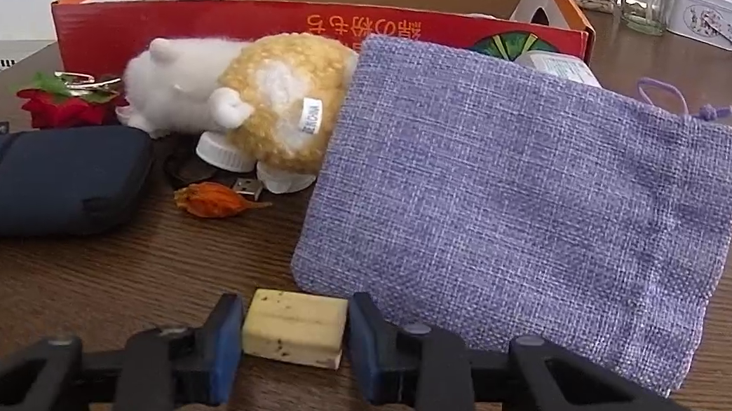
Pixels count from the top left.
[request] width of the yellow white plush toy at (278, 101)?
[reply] Approximately 4.5 centimeters
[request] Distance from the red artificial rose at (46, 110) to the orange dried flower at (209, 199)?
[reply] Approximately 12.1 centimeters
